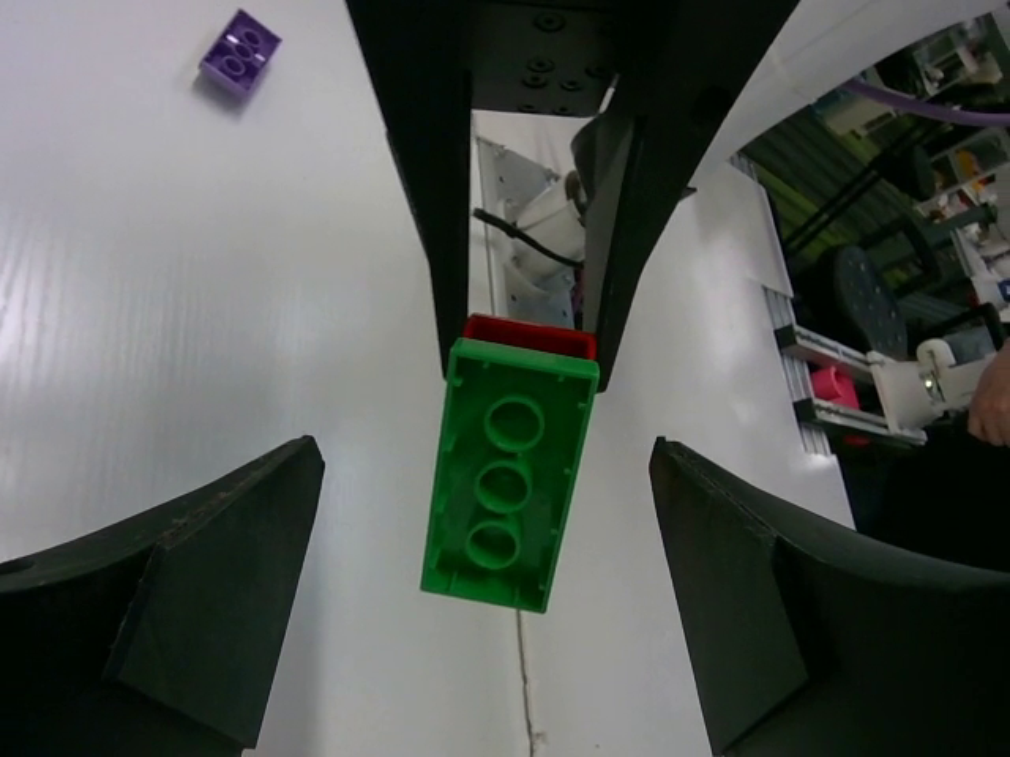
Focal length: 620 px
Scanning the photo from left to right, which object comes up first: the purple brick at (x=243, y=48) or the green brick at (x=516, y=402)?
the purple brick
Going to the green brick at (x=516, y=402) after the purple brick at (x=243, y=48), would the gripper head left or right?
right
